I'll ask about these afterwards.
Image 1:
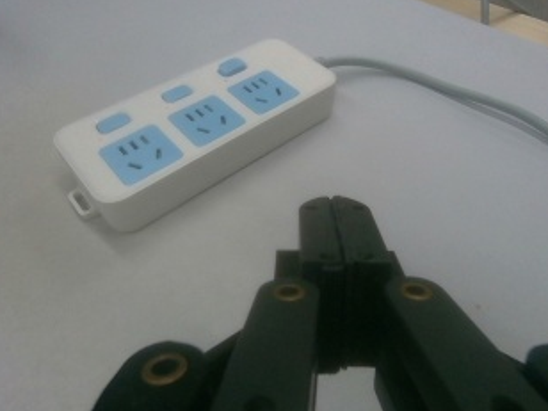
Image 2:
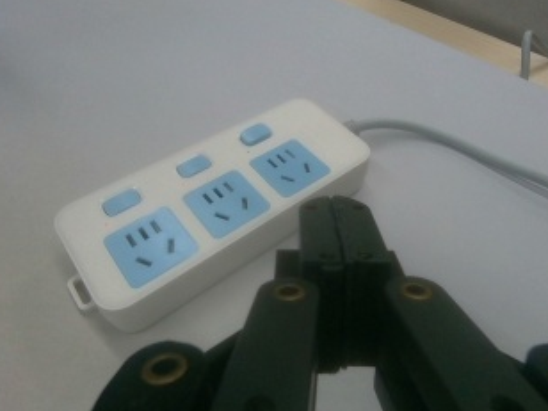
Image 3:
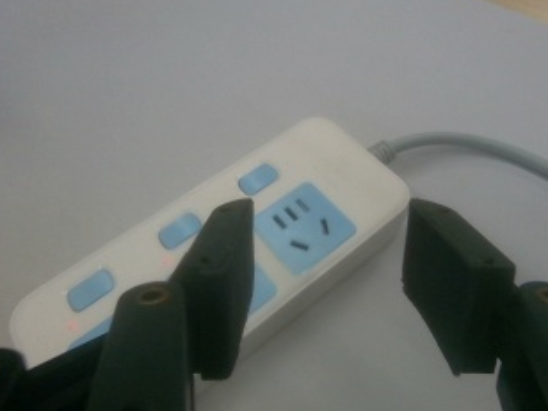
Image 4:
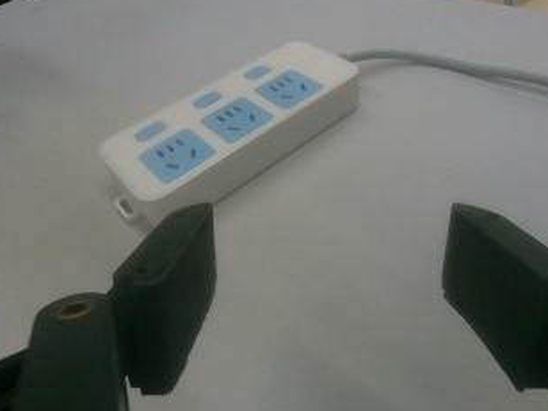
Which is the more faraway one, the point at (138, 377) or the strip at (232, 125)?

the strip at (232, 125)

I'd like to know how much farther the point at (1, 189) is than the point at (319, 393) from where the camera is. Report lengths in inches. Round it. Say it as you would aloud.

four inches

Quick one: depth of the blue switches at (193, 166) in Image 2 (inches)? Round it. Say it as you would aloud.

nine inches

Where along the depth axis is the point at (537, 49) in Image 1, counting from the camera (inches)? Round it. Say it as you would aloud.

thirteen inches

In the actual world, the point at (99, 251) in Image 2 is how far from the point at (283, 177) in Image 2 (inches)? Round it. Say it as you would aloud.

four inches

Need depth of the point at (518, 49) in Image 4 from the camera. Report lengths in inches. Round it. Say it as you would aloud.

twelve inches

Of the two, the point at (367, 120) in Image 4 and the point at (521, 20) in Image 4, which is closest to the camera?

the point at (367, 120) in Image 4

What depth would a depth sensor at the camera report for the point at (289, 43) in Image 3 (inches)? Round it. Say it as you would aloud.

eleven inches

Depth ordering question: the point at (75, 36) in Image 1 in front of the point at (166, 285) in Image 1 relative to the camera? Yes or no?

no

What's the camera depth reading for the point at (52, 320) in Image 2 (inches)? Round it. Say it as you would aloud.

eight inches

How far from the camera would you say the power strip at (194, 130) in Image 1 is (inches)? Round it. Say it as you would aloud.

nine inches

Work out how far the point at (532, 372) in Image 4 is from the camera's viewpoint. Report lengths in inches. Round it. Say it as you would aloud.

three inches

